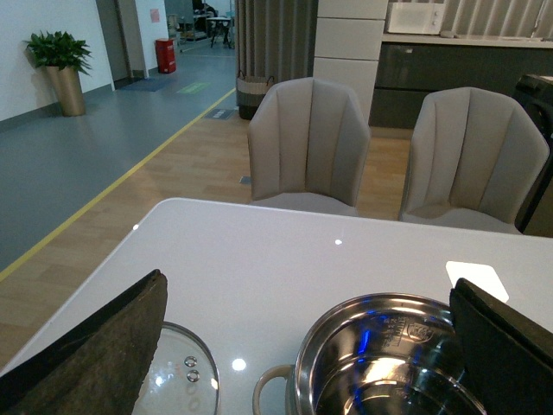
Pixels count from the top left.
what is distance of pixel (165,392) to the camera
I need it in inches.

17.3 in.

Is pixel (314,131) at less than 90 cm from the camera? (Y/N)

N.

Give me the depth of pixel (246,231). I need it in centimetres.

76.4 cm.

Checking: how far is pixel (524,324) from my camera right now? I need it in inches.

3.1 in.

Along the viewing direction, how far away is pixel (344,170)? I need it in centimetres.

140.8 cm.

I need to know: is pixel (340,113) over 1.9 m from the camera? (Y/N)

N.

